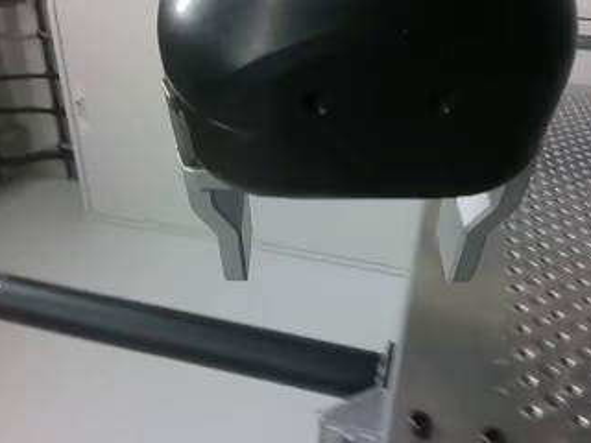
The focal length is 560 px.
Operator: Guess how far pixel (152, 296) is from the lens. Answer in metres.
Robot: Maybe 1.39 m.
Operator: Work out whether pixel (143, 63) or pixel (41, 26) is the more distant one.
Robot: I'd go with pixel (41, 26).
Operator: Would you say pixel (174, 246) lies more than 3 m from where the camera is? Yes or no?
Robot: No
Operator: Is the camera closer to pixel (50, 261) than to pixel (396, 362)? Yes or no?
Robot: No
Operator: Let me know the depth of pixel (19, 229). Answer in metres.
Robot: That's 1.65 m.
